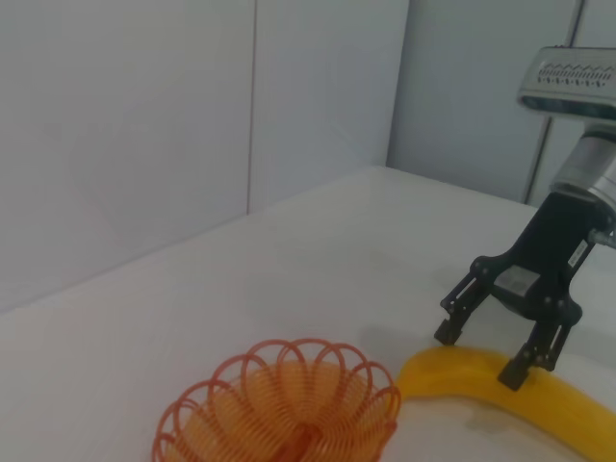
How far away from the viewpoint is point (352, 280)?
0.629 metres

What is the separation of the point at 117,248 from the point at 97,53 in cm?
19.4

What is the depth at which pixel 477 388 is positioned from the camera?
46.1cm

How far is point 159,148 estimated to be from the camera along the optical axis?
59.8 cm

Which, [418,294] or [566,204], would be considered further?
[418,294]

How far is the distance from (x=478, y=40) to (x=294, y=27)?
0.336 metres

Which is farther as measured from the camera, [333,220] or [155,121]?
[333,220]

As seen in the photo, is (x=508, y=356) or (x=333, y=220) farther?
(x=333, y=220)

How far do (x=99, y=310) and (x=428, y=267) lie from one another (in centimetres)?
35.6

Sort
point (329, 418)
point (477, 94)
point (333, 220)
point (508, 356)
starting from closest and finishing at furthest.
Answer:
1. point (329, 418)
2. point (508, 356)
3. point (333, 220)
4. point (477, 94)

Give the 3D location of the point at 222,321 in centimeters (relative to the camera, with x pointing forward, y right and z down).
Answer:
(53.9, -7.2, 8.1)

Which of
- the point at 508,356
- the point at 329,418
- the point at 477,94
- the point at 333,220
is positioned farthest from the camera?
the point at 477,94

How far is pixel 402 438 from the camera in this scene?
0.420m

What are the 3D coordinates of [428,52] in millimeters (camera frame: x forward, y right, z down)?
(944, 204, -290)

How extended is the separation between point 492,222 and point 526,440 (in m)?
0.426

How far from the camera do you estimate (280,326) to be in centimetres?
53.8

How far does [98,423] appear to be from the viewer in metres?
0.413

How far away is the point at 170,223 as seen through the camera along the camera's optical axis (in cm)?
64.8

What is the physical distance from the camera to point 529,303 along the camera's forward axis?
42.3cm

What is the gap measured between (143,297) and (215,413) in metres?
0.213

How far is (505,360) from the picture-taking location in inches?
18.55

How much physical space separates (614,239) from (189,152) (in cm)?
41.3

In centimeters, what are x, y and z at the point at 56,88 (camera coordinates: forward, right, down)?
(48.9, -20.2, -12.0)
